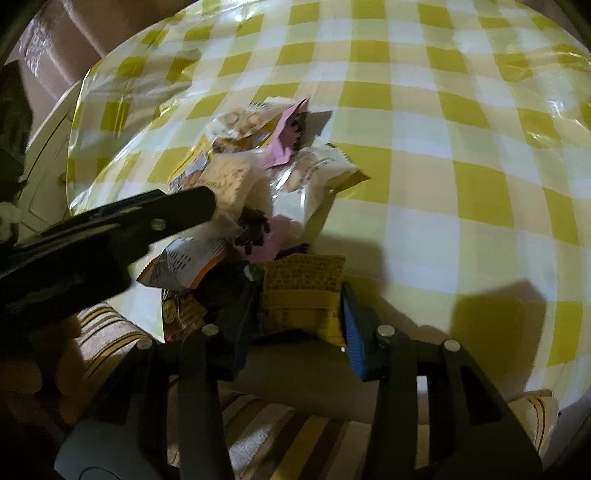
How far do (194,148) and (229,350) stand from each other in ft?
0.643

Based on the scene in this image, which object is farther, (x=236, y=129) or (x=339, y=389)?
(x=236, y=129)

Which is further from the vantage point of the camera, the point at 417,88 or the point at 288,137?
the point at 417,88

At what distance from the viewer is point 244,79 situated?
279mm

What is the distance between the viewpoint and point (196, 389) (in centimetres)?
4.8

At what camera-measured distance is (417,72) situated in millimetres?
204

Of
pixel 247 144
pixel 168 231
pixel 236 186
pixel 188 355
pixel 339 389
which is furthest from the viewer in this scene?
pixel 247 144

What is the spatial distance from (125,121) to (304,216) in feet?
1.316

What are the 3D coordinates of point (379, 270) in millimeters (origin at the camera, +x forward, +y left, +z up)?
(136, -51, -25)

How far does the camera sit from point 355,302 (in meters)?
0.097

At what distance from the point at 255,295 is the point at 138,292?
16.1 centimetres

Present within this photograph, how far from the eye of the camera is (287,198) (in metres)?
0.154

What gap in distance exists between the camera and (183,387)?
47 mm

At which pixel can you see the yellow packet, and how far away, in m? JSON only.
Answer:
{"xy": [301, 292], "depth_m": 0.102}

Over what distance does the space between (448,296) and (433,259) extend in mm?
27

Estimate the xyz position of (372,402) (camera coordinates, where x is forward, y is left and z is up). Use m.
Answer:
(0.104, -0.045, -0.105)

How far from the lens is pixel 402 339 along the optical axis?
0.070m

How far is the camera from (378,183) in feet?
0.528
